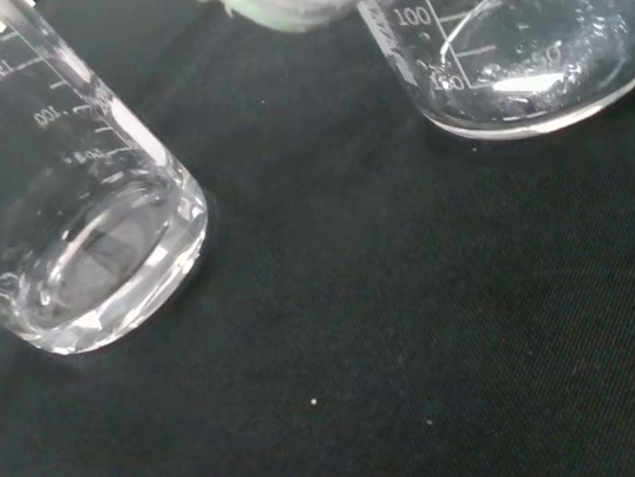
When the surface at x=573, y=364 and the surface at x=588, y=121 are compared by distance to the camera, the closer is the surface at x=573, y=364.
Of the surface at x=79, y=393 and the surface at x=175, y=46, the one nearer the lens is the surface at x=79, y=393.
Taking depth into account, the surface at x=573, y=364 and the surface at x=588, y=121 are 0.060 m apart.
The picture puts the surface at x=516, y=273 at a depth of 0.137 m.
The distance from the camera to the surface at x=538, y=15 comes out to 0.143 m.
